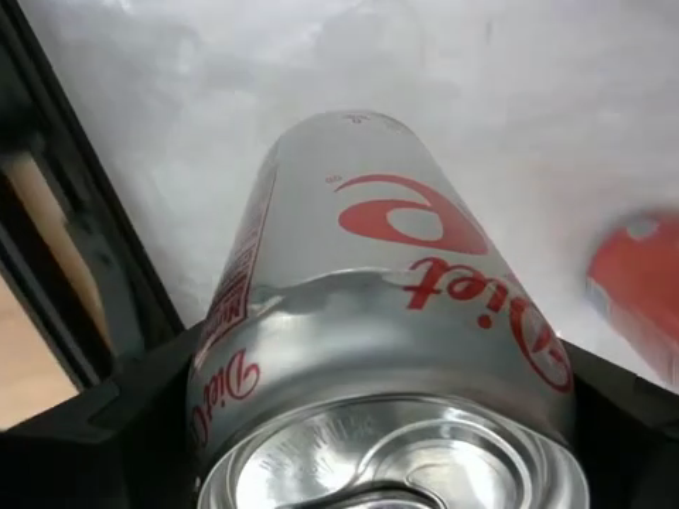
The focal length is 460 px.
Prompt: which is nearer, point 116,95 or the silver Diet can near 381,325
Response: The silver Diet can near 381,325

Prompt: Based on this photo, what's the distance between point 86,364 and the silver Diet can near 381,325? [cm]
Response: 24.4 cm

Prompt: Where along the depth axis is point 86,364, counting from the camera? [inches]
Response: 9.8 in

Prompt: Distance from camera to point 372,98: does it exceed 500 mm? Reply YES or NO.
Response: NO

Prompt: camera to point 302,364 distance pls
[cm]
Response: 6.2 cm

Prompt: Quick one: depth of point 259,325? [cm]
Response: 6.7 cm

